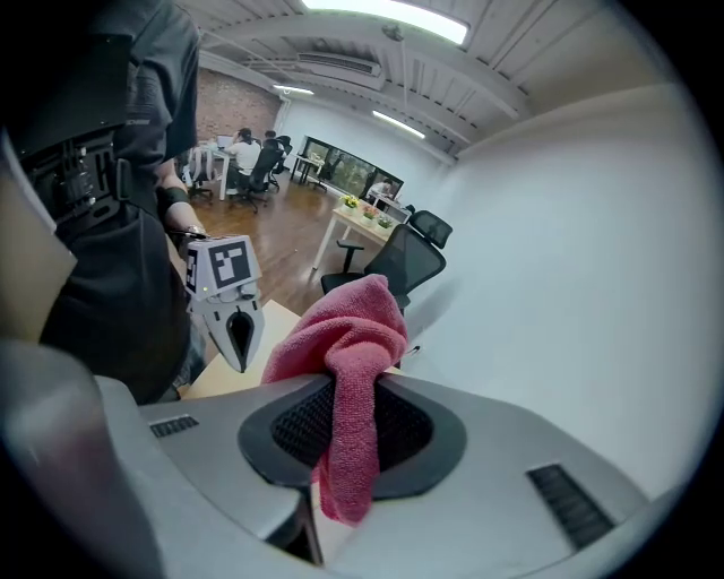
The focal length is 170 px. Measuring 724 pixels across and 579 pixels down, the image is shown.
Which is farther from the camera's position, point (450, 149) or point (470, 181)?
point (450, 149)

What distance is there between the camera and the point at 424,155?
3571mm

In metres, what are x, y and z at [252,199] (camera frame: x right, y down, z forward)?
(-1.801, -1.506, 2.464)

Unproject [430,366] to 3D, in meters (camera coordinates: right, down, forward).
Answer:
(0.511, 0.562, 1.078)

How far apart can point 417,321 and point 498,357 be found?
0.949m

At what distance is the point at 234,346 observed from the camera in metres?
0.214

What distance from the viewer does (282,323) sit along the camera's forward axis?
0.552m

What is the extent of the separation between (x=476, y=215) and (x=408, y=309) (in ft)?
4.175

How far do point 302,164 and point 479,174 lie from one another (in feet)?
14.589

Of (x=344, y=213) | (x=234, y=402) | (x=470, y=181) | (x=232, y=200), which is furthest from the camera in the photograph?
(x=232, y=200)

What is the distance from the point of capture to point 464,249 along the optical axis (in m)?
1.446

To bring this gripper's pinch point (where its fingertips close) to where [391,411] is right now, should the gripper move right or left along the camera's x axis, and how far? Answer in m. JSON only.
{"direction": "right", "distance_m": 0.024}

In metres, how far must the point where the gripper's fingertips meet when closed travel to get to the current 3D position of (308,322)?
0.039

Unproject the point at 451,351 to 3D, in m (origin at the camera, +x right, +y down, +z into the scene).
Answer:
(0.610, 0.415, 0.981)

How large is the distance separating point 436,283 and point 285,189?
392.3 cm

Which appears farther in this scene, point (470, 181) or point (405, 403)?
point (470, 181)

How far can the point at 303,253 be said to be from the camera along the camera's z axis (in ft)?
7.039

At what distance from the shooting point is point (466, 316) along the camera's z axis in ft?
3.359

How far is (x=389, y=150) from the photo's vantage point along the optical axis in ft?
12.098

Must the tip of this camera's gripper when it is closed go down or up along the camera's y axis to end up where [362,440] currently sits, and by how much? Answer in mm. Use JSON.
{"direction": "down", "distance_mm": 37}

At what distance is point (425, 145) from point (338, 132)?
89.68 inches

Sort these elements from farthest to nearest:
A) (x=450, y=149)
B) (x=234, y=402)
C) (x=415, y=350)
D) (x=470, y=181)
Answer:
(x=450, y=149) > (x=470, y=181) > (x=415, y=350) > (x=234, y=402)

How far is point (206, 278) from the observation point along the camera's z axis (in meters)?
0.168

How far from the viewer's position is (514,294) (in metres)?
0.733

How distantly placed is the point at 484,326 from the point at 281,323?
104.4cm

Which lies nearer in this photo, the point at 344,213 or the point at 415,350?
the point at 415,350

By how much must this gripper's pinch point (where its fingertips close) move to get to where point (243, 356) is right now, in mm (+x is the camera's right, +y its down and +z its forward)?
(-167, 54, 115)
